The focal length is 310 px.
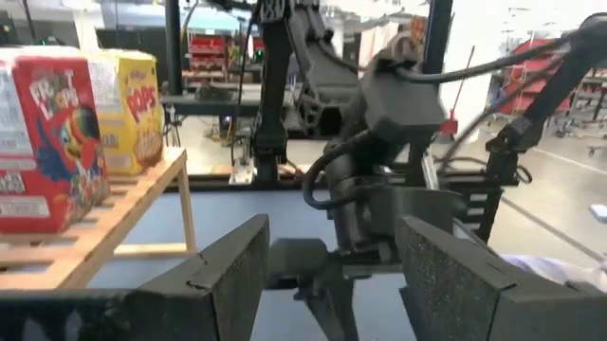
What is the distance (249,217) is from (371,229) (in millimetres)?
398

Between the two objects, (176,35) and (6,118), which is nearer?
(6,118)

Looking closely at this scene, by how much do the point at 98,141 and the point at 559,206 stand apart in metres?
3.379

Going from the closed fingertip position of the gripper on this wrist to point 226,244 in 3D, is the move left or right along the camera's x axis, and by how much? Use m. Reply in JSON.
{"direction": "left", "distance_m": 0.031}

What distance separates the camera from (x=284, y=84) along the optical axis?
57.4 centimetres

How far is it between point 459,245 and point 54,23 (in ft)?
19.153

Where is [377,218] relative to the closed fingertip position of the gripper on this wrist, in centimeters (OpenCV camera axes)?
(4.2, 1.4, 11.7)

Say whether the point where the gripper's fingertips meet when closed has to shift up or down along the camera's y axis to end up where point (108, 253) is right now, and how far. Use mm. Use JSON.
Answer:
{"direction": "down", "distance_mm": 40}

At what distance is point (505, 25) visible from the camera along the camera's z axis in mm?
3752

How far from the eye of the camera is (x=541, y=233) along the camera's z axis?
2222mm

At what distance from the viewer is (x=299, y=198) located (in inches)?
26.70

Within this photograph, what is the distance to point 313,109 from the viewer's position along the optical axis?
0.971ft

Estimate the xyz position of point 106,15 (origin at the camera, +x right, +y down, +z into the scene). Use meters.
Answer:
(-3.027, -2.398, 4.603)

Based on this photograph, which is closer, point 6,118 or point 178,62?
point 6,118

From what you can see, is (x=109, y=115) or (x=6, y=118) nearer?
(x=6, y=118)

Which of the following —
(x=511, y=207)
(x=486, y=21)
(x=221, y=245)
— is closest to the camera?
(x=221, y=245)

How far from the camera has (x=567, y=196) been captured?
2.836 m

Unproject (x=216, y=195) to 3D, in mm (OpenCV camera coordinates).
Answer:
(-197, 49, 675)

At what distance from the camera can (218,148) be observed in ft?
11.451

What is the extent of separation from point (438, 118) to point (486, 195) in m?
0.661

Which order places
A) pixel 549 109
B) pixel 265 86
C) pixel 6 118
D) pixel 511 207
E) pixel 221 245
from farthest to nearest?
pixel 511 207
pixel 549 109
pixel 265 86
pixel 6 118
pixel 221 245

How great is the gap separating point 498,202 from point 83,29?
5783mm

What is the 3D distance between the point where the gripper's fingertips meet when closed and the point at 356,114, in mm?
155

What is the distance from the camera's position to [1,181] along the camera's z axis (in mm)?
198

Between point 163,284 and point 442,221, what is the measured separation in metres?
0.188

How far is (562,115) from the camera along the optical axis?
4.749 meters

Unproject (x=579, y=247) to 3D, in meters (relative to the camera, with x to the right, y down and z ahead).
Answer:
(1.859, 0.505, 2.062)
